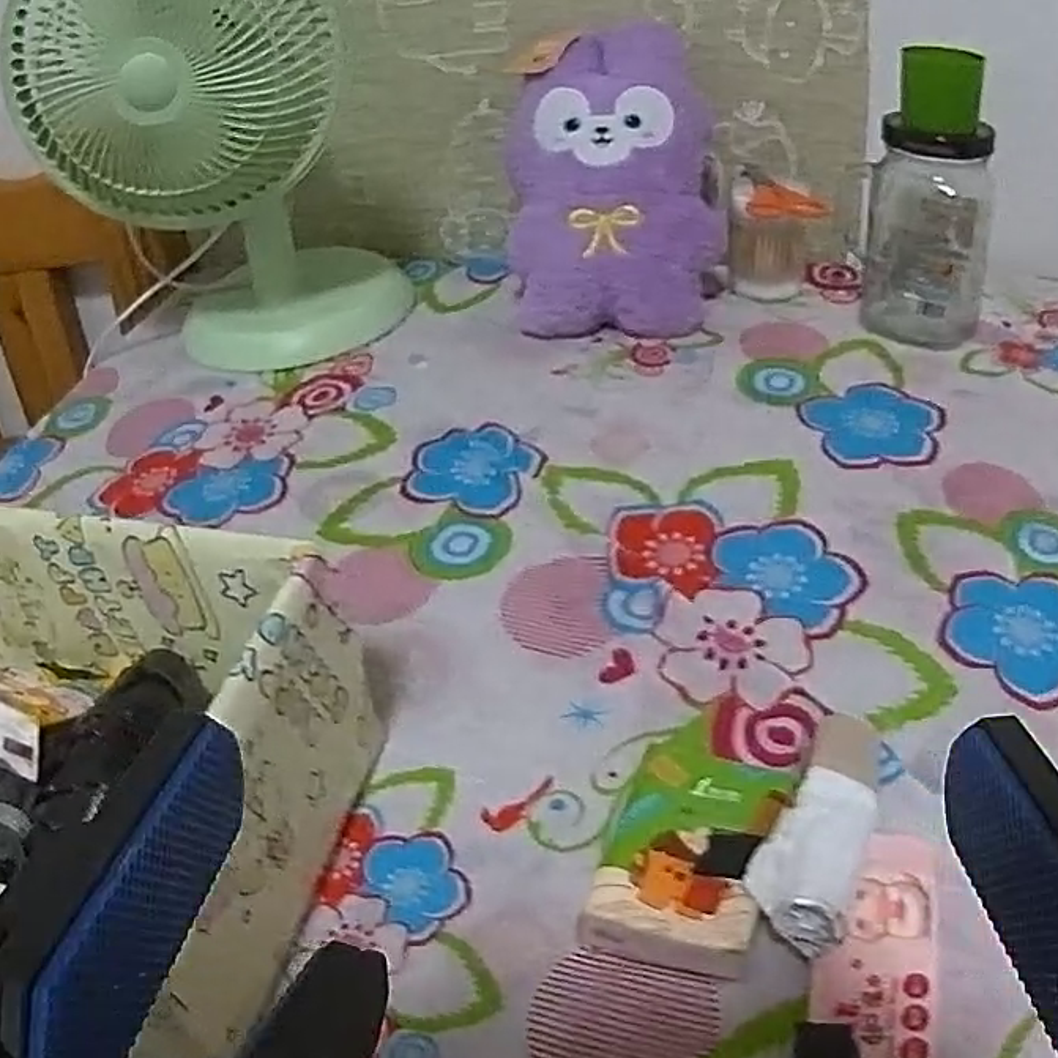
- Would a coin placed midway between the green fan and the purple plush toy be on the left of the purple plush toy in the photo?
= yes
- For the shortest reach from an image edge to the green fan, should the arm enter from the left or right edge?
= left
